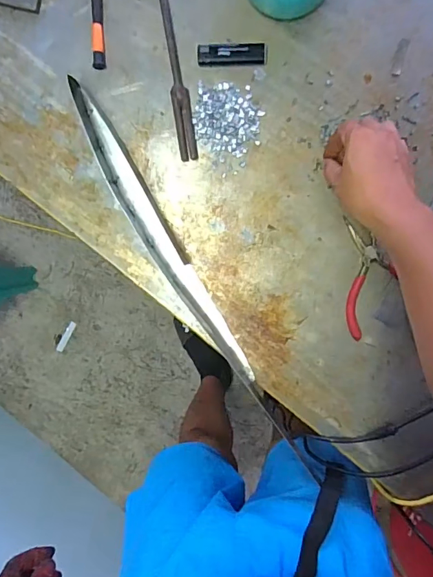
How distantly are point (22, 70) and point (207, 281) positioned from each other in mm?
347

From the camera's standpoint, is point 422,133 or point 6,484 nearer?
point 422,133

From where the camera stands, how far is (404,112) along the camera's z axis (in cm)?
51.9

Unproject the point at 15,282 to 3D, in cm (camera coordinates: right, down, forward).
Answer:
(-58.4, -1.9, 126.5)

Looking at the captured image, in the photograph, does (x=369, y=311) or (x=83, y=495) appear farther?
(x=83, y=495)

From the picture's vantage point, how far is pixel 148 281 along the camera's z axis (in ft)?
1.82

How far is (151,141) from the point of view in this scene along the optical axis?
0.54m

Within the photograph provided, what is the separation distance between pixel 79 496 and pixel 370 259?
117.4 centimetres

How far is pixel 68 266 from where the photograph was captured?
1.33m

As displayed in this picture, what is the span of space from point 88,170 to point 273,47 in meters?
0.27

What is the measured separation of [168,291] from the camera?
563mm

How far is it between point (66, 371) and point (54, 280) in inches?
11.32

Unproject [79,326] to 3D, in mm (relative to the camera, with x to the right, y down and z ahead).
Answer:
(-424, 118, 1350)

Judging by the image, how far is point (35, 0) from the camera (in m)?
0.52

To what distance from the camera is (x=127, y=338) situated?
134.6 cm

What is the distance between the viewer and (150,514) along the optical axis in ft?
2.14

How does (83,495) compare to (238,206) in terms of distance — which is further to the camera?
(83,495)

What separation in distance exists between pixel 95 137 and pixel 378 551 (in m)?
0.61

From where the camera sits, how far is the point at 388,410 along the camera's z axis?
55.3 centimetres

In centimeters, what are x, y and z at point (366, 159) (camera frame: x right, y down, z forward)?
(14.9, -12.8, 43.2)

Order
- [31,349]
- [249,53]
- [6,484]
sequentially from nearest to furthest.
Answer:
[249,53] < [6,484] < [31,349]

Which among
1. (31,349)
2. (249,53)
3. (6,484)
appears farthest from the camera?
(31,349)

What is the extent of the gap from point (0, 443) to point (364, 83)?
131.8 cm
